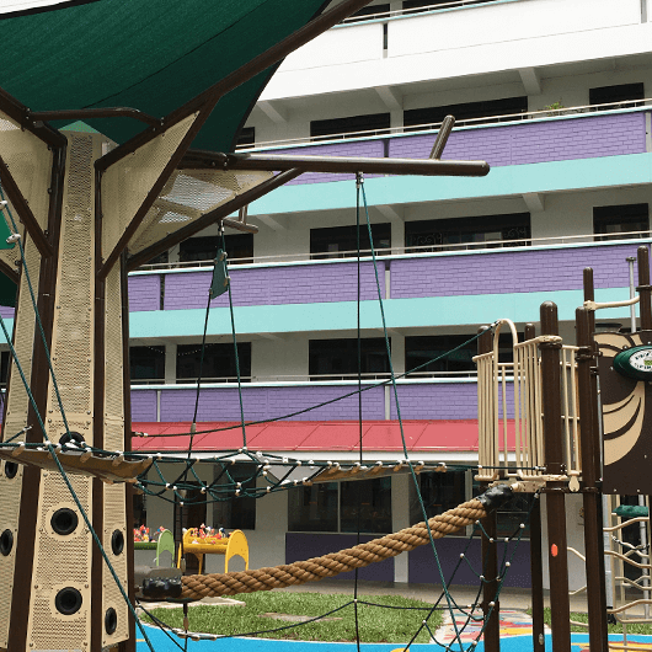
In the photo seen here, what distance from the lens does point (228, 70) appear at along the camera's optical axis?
21.3 feet

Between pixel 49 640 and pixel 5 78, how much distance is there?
3753 millimetres

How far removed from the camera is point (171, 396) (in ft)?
62.9

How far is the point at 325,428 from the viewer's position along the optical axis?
18.1 m

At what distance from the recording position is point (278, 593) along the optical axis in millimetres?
16866

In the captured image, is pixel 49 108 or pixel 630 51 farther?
pixel 630 51

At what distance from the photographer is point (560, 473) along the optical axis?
6748 millimetres

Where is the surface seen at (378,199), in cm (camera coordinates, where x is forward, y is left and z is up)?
(1977, -114, 276)

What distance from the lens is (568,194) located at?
65.1 ft

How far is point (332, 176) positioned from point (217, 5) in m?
14.6

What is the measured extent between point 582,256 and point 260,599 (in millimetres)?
8879

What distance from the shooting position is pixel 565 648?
6518 mm

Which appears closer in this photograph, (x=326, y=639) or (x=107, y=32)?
(x=107, y=32)

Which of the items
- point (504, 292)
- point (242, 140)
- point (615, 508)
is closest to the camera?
point (615, 508)

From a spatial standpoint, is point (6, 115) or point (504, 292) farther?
point (504, 292)

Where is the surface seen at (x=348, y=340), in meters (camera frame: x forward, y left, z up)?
(20.63, -0.52, -0.33)

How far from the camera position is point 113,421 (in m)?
6.30

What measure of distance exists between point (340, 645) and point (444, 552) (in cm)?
834

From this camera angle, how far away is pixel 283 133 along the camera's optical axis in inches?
883

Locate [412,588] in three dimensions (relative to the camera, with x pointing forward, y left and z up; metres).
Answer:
(18.25, -1.77, -5.37)

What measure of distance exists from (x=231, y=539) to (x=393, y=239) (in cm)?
867

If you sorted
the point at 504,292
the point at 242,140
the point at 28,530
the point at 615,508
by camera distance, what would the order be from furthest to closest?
the point at 242,140 > the point at 504,292 > the point at 615,508 > the point at 28,530

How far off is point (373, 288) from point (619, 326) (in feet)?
16.6
